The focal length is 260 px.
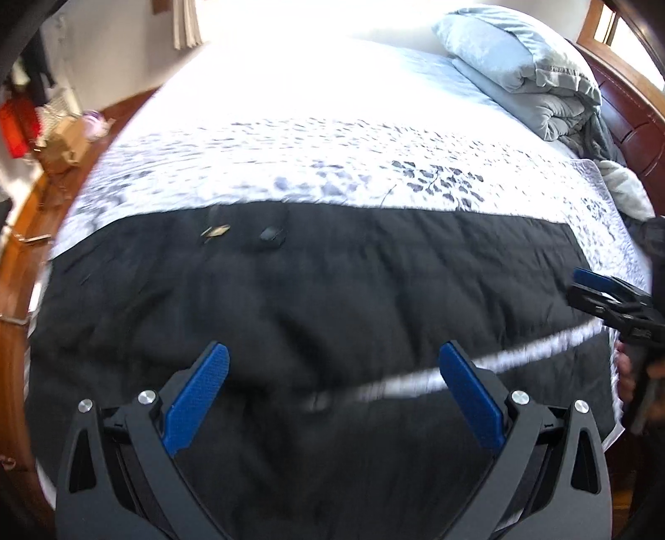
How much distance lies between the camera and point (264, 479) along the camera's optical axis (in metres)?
0.152

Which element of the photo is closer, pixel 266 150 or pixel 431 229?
pixel 431 229

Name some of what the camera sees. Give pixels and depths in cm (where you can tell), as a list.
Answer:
- quilted white bedcover [333, 165]: 37.5 cm
- wooden headboard [625, 110]

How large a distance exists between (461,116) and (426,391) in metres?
0.707

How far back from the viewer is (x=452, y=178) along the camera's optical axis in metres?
0.399

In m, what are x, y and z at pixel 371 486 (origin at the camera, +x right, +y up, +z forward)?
(0.034, -0.189, 0.164)

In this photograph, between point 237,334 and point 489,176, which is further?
point 489,176

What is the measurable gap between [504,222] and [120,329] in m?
0.516

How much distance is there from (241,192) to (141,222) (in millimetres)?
149

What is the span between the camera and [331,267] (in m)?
0.253

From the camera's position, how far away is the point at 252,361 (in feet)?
0.618

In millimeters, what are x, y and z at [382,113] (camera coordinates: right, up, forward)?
(112, 357, 503)

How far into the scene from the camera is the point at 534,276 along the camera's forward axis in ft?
0.944

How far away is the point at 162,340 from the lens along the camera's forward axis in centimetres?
18.1

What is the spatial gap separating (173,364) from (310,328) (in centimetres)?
12.5

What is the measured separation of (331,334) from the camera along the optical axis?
0.209m

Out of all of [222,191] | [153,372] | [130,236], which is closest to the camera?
[153,372]

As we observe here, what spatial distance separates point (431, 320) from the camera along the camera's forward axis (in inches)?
9.75
